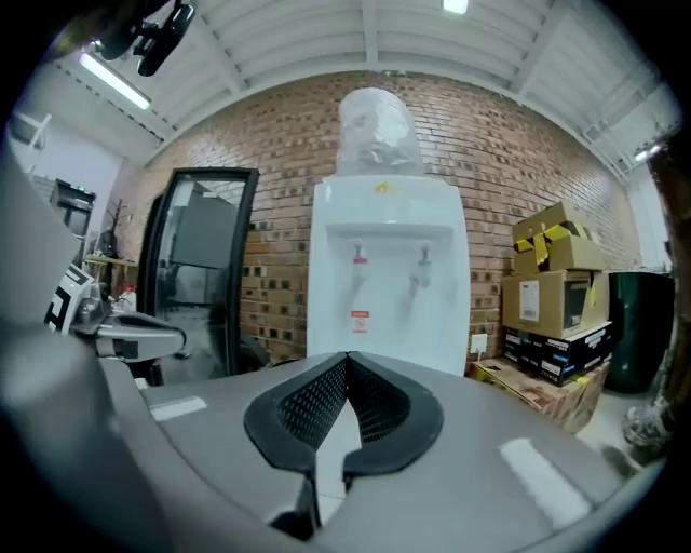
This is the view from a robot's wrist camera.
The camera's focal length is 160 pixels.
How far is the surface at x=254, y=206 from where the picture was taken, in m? ~0.801 meters
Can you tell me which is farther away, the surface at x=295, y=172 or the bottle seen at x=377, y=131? the surface at x=295, y=172
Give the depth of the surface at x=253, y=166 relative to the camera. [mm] ~834 millimeters
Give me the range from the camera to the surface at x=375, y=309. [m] ~0.297 meters
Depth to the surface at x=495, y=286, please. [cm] ~60.6 centimeters
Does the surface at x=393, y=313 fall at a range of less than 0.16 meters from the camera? no
